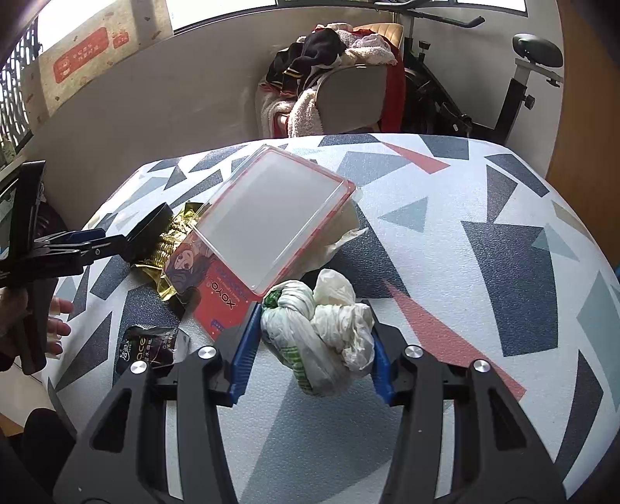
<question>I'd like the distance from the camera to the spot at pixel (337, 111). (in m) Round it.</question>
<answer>0.68 m</answer>
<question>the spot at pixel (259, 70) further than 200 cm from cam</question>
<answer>no</answer>
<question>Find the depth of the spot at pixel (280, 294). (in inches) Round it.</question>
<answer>4 in</answer>
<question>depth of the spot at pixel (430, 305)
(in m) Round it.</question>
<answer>0.15 m</answer>
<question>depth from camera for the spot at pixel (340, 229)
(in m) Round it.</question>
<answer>0.17 m</answer>
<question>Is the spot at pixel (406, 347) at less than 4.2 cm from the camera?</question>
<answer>no</answer>
